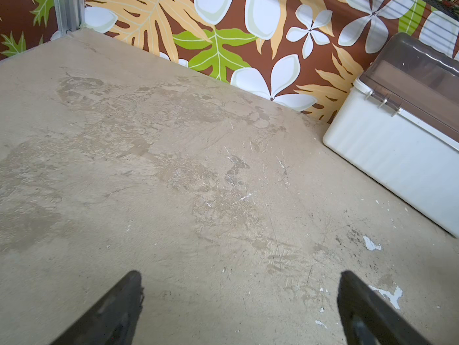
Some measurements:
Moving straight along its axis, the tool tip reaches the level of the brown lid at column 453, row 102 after 11 inches.
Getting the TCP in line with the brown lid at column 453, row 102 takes 13 inches to the right and 0 inches up.
